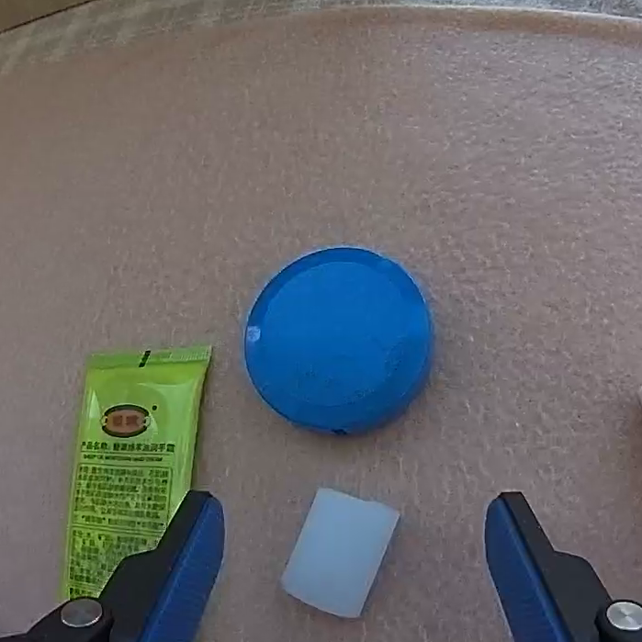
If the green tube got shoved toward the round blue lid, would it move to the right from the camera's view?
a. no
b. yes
b.
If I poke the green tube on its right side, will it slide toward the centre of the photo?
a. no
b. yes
a.
